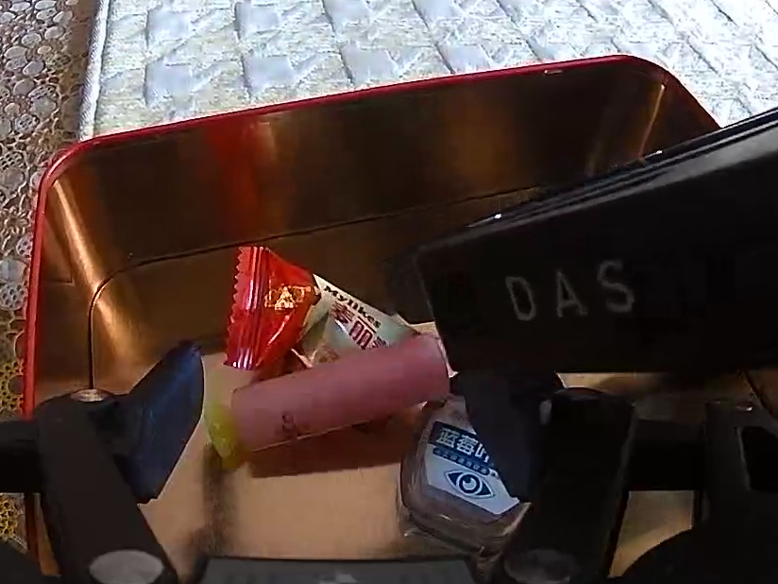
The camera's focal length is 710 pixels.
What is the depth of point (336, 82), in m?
0.293
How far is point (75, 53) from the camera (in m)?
0.324
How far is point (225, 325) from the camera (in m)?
0.204
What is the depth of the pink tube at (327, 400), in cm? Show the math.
Actual size ≈ 1.7 cm
Endpoints: (317, 366), (336, 429)
Apparent size = √((336 − 317)² + (429 − 366)²) = 66 px
Depth = focal length × actual size ÷ apparent size = 710 × 1.7 ÷ 66 = 18.3 cm
